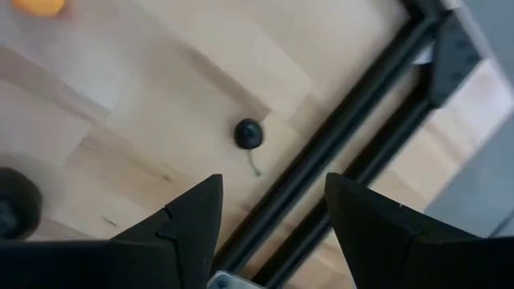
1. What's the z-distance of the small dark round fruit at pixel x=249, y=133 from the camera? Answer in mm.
208mm
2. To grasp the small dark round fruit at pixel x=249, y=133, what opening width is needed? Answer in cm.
2.3cm
